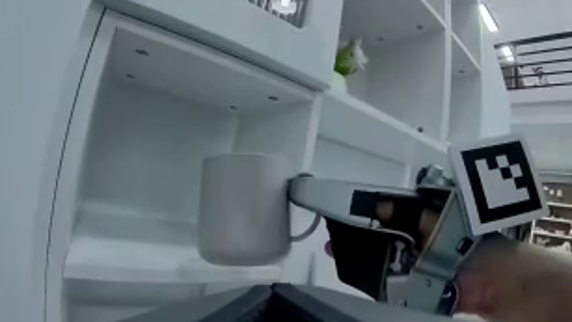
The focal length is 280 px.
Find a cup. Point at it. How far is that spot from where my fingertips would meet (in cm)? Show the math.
Where the fingertips would meet: pixel (282, 268), depth ≈ 11.0 cm
Cup: pixel (243, 192), depth ≈ 23.8 cm
Ahead = object depth - fingertip depth = 23.8 - 11.0 = 12.8 cm
Right of the fingertips ≈ -2.6 cm
Down from the fingertips ≈ -0.8 cm
Distance = sqrt(ahead^2 + right^2 + down^2) = sqrt(12.8^2 + (-2.6)^2 + (-0.8)^2) = 13.1 cm
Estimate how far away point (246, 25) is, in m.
0.301
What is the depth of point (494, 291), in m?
0.155
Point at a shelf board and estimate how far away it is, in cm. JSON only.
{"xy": [386, 10], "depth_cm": 61.9}
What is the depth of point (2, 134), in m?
0.191
